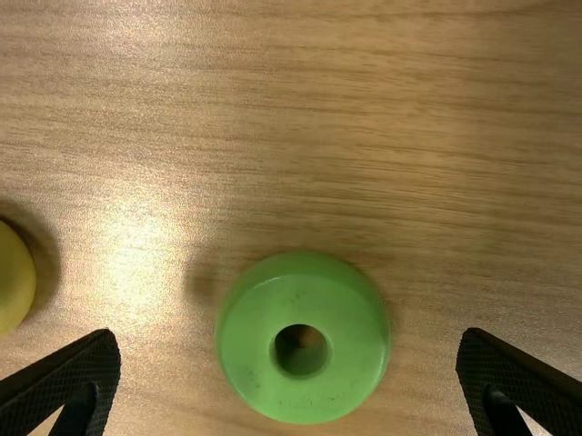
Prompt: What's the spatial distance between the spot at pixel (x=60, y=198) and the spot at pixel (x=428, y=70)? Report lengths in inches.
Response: 4.8 in

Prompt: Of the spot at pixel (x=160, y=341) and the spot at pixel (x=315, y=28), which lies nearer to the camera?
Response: the spot at pixel (x=315, y=28)

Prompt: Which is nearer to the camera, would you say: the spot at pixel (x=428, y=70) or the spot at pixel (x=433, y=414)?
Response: the spot at pixel (x=428, y=70)

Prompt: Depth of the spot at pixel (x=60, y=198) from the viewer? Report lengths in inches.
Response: 4.5 in

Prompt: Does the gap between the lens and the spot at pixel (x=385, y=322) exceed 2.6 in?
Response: yep

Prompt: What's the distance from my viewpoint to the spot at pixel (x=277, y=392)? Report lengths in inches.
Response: 4.0 in

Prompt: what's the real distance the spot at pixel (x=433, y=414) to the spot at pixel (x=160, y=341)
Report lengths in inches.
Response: 3.9 in

